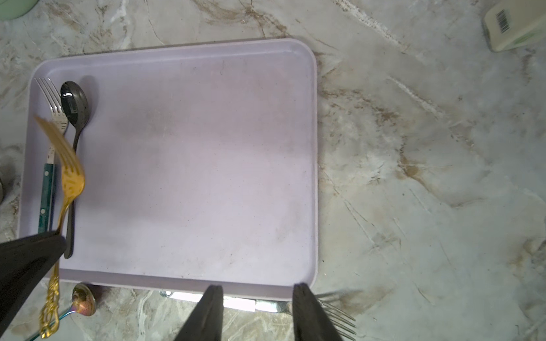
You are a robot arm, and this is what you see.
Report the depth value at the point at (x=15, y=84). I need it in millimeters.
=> Roughly 294 millimeters.
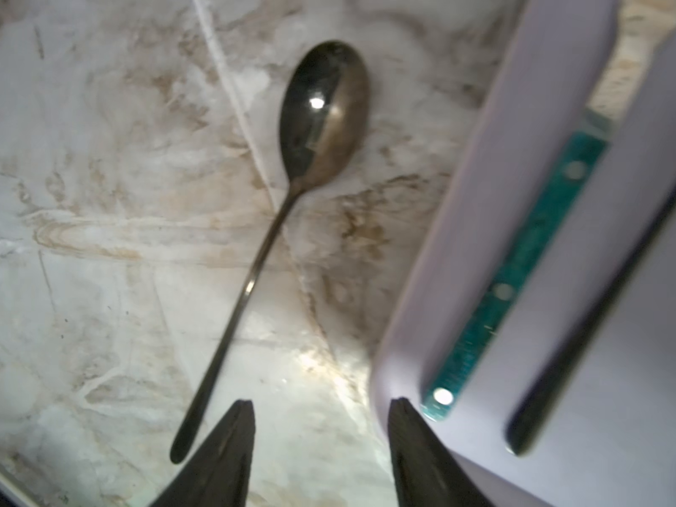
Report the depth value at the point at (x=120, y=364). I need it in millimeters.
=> Roughly 159 millimeters.
